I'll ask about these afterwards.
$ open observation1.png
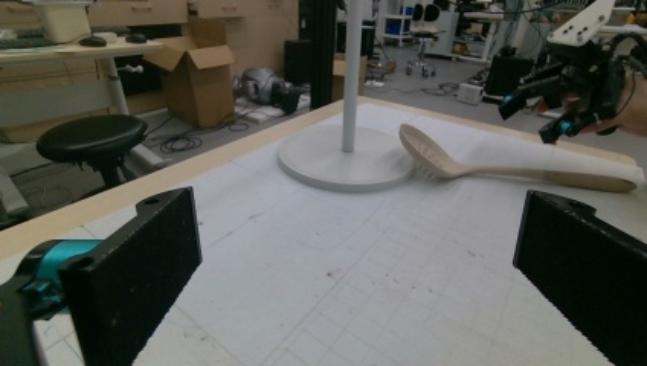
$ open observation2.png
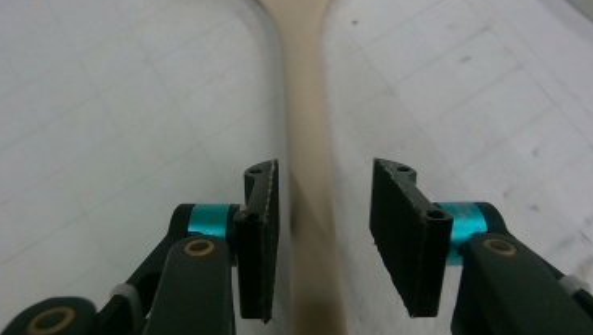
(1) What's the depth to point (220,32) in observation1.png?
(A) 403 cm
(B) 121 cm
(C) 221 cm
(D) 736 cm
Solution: C
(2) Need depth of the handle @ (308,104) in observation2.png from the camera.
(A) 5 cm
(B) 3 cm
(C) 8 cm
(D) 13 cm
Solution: D
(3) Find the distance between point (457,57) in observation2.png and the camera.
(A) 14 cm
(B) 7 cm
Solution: A
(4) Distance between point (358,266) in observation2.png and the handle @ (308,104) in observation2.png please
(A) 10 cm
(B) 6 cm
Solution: B
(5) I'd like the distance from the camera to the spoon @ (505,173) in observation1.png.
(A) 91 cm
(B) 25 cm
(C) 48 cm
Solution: C
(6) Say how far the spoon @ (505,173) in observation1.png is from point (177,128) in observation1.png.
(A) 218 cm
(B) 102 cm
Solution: A
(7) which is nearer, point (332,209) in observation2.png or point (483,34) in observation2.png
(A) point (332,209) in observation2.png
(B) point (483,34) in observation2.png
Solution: A
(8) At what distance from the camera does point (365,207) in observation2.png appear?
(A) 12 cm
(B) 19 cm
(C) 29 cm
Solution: A
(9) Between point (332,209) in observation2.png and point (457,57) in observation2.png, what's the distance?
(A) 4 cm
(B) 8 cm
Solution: B
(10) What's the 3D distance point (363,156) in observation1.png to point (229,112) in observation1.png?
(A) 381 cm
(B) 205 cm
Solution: B
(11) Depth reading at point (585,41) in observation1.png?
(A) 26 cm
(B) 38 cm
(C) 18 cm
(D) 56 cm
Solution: B
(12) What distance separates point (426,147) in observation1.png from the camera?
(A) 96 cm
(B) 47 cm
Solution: B
